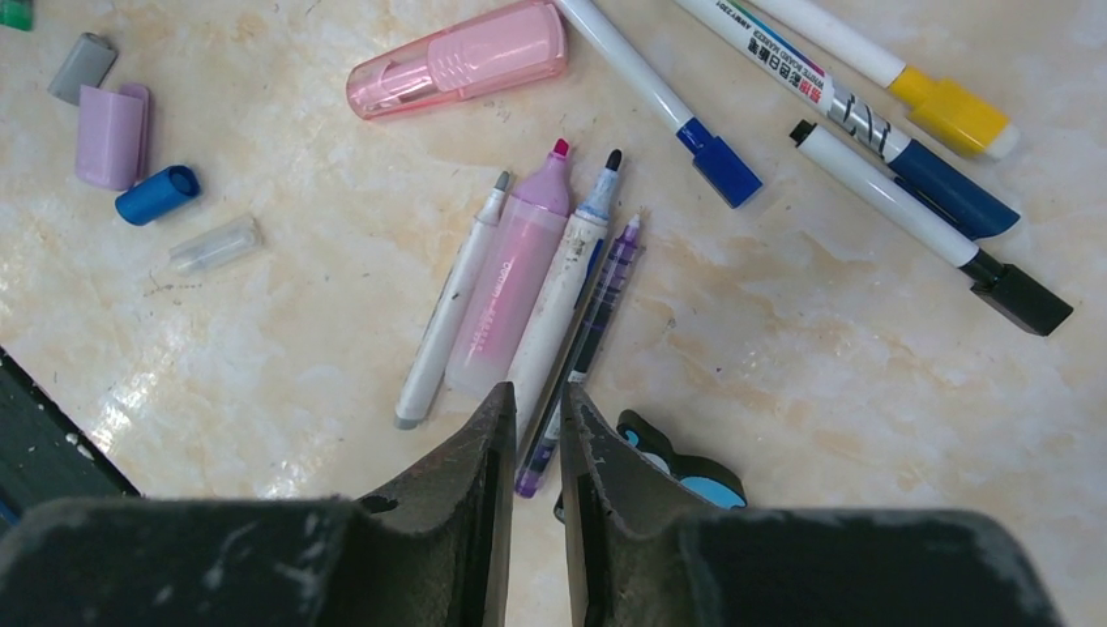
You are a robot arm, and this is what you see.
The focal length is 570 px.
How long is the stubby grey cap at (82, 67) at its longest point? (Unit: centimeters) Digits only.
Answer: 3.2
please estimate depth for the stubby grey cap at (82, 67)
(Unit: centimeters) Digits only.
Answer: 23.5
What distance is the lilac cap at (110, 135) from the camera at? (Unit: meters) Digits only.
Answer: 0.228
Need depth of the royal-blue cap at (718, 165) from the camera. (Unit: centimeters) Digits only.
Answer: 19.0
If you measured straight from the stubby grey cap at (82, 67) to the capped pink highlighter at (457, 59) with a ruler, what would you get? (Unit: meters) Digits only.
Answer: 0.169
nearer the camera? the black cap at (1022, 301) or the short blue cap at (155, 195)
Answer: black cap
